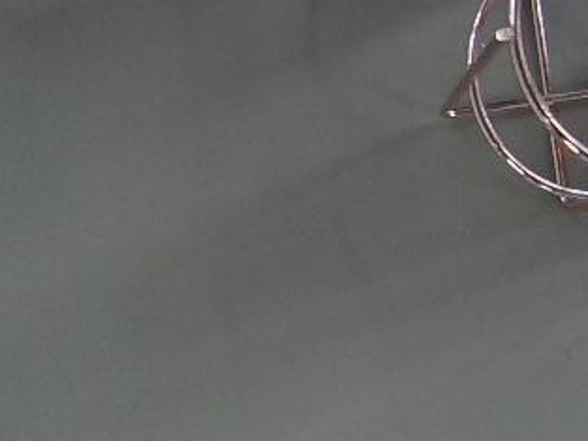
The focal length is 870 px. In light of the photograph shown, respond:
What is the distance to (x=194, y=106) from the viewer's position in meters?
0.34

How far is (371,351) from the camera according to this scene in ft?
1.11

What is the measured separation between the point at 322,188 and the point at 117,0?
10.8 cm

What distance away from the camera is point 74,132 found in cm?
34.5

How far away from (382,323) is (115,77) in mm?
142

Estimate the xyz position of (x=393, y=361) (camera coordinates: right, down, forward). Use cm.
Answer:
(3.9, 5.5, 33.9)

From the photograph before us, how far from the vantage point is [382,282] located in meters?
0.34

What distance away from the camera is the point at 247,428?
338mm

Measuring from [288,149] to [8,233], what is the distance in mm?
113

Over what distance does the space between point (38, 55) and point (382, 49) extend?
134 mm

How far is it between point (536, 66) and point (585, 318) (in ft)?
0.33

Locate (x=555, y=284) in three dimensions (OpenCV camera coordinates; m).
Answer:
(0.103, 0.025, 0.341)

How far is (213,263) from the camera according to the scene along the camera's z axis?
1.121 ft

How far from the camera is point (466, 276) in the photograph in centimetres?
34.1

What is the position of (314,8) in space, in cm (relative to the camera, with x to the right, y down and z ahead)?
(0.8, -8.3, 34.7)

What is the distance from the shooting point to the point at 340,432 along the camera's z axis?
33.8 cm

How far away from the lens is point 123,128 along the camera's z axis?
345 millimetres

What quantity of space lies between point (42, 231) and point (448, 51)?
0.17m
